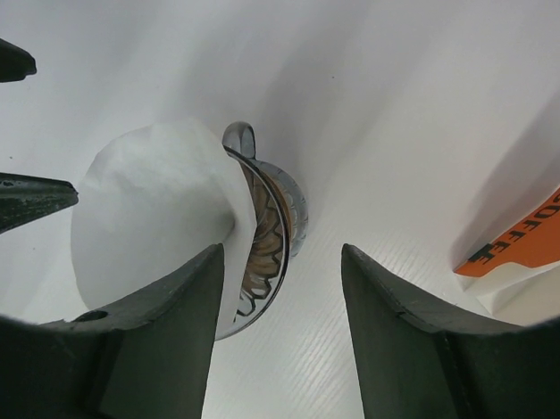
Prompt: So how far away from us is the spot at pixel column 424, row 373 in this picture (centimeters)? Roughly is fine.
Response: 6 cm.

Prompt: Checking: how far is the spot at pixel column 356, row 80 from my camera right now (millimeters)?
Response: 320 mm.

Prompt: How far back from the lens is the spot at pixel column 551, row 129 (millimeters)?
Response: 303 mm.

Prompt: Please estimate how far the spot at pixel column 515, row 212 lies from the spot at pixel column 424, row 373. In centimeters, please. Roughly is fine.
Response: 31 cm.

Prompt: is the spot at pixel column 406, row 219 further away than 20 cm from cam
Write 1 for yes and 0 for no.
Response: 1

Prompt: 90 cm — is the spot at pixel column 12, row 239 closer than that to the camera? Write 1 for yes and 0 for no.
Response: 1

